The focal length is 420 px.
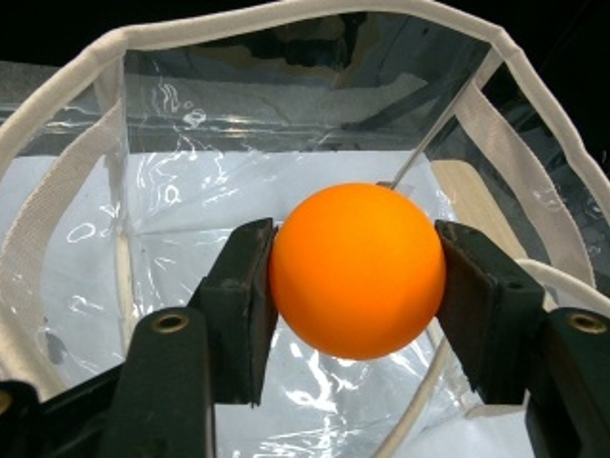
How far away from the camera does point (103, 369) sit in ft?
0.93

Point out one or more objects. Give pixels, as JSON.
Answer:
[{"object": "orange ball", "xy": [357, 268]}]

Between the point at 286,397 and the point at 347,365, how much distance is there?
56mm

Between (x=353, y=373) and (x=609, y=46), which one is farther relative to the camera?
(x=609, y=46)

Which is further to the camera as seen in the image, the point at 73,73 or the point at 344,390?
the point at 344,390

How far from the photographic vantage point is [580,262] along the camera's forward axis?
222 mm

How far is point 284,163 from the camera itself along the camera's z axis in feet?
1.38

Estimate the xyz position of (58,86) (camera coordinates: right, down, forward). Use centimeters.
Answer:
(-8.5, -4.9, 14.4)

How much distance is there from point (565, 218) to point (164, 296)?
0.912ft

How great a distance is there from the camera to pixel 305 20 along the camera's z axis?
219mm

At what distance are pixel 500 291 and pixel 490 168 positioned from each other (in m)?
0.24

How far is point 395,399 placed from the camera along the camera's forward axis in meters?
0.33

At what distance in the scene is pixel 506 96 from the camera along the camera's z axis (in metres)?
0.25

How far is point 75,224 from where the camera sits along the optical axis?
33.3 cm

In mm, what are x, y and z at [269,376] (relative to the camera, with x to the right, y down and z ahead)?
(-26, 110, 309)

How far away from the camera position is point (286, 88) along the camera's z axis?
0.26 meters

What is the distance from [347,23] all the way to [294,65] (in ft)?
0.13

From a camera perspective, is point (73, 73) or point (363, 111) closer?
point (73, 73)
